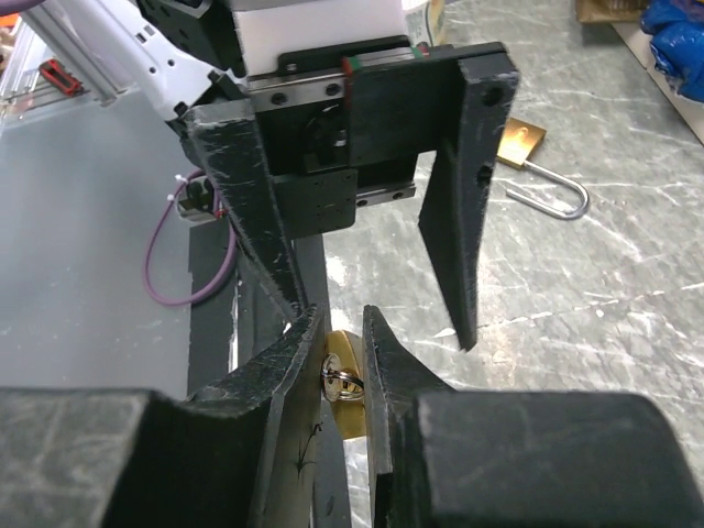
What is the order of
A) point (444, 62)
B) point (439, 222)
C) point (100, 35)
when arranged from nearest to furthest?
point (444, 62) → point (439, 222) → point (100, 35)

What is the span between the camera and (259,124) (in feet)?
0.55

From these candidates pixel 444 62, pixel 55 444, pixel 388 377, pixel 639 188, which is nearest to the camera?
pixel 55 444

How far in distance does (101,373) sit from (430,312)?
0.37 meters

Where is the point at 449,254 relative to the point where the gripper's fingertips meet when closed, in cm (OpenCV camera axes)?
(4.6, -2.2, 4.7)

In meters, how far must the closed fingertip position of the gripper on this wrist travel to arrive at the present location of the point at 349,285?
0.32

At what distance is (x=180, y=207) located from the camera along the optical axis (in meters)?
0.56

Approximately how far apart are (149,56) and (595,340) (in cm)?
47.7

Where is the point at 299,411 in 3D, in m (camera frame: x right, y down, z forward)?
(-0.012, 0.030, 0.086)

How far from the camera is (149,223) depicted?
56.6 centimetres

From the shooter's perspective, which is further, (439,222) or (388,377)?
(439,222)

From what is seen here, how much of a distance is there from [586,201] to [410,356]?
0.42 meters

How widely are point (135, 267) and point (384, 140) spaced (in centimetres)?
46.4

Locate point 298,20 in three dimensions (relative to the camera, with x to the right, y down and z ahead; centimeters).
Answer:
(-2.0, -8.0, 14.3)

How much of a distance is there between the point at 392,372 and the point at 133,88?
80.1 centimetres

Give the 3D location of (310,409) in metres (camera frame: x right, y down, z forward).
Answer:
(-0.012, 0.036, 0.105)

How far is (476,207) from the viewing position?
0.18 meters

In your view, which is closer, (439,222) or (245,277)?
(439,222)

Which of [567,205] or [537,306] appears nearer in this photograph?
[537,306]

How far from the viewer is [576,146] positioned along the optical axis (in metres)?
0.48

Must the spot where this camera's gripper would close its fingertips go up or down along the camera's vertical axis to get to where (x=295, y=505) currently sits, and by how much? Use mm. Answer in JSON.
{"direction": "down", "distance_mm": 28}

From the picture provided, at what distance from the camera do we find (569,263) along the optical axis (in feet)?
1.40

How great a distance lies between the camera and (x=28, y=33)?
35.02 inches

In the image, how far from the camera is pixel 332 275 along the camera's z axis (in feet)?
1.56

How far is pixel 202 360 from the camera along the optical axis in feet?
1.50

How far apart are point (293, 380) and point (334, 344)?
6.6cm

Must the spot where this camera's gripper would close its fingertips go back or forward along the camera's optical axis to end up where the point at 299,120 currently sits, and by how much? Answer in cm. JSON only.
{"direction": "forward", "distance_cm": 2.2}
